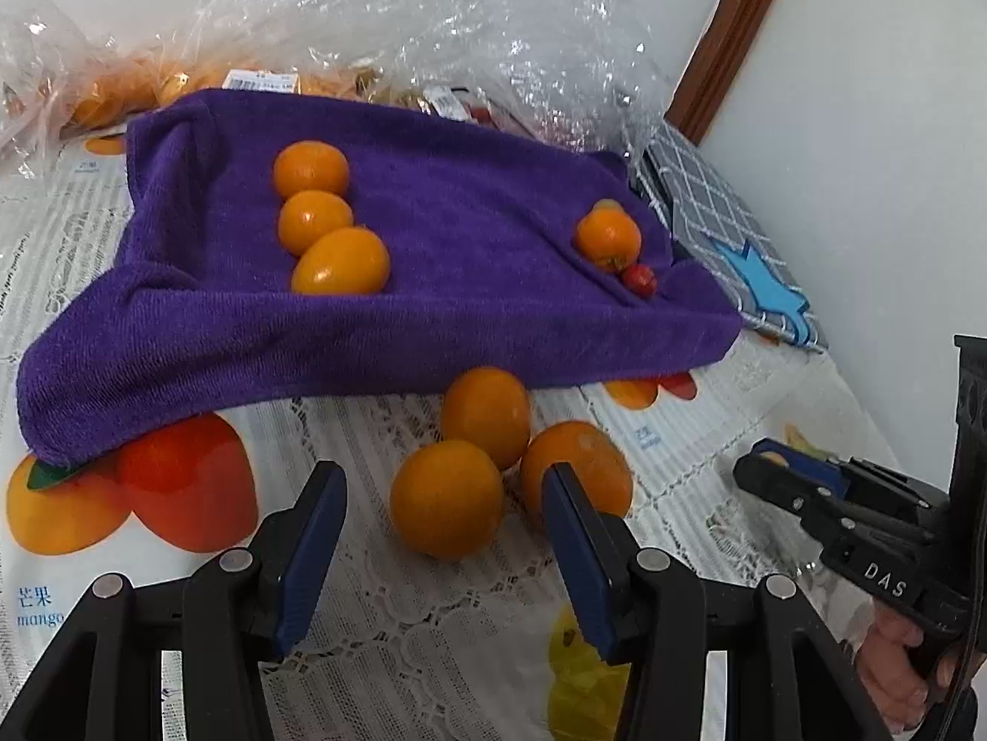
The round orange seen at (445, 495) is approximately 32 mm in width.
